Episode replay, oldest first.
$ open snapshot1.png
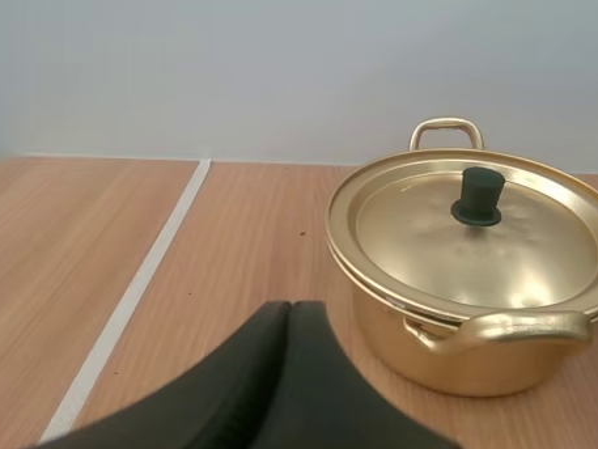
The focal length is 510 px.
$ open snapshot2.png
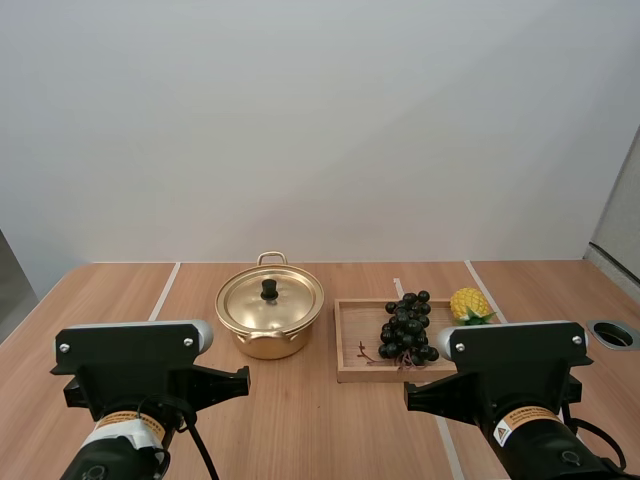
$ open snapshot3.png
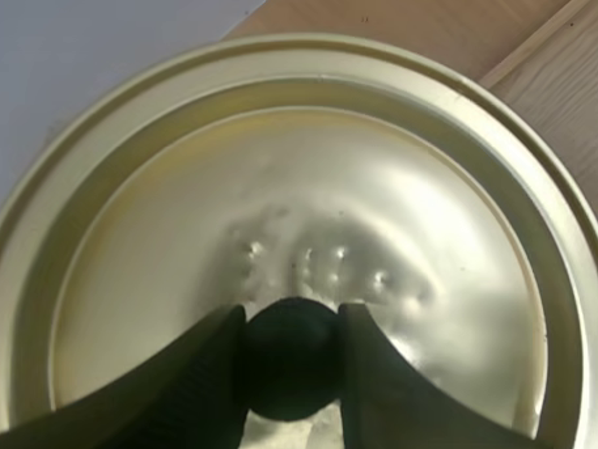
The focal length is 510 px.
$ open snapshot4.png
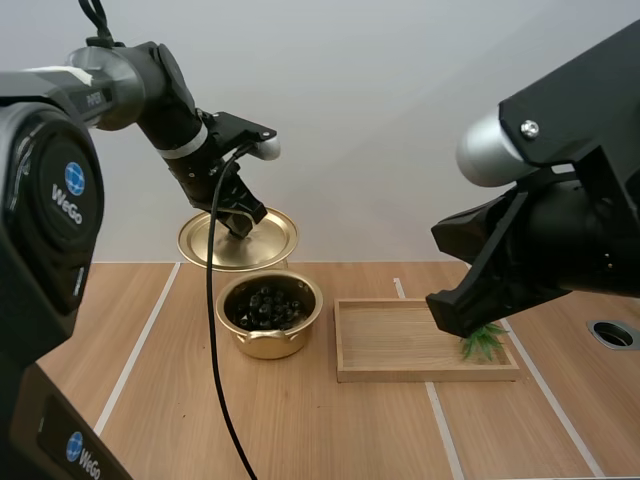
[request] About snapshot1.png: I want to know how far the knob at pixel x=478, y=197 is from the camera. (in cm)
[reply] 26.0
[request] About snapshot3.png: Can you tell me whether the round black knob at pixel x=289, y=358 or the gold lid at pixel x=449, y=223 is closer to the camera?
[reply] round black knob
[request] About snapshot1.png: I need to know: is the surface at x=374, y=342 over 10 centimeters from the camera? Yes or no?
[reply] Yes.
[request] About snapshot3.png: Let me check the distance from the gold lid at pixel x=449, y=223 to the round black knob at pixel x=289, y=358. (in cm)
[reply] 5.9
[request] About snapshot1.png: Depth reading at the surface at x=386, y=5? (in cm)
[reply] 40.6
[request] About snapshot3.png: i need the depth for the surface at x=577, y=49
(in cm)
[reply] 30.2
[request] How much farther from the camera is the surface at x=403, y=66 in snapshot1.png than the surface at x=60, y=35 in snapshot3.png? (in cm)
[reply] 5.9
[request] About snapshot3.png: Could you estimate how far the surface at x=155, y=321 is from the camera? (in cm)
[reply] 14.9
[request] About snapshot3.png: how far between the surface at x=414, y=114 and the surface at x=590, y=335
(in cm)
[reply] 7.5
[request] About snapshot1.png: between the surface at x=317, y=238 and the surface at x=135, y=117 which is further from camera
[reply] surface at x=135, y=117
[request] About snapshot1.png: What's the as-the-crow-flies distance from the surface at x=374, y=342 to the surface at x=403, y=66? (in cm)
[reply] 25.8
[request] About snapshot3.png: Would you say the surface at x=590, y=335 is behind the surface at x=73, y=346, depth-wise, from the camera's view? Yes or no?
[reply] No.
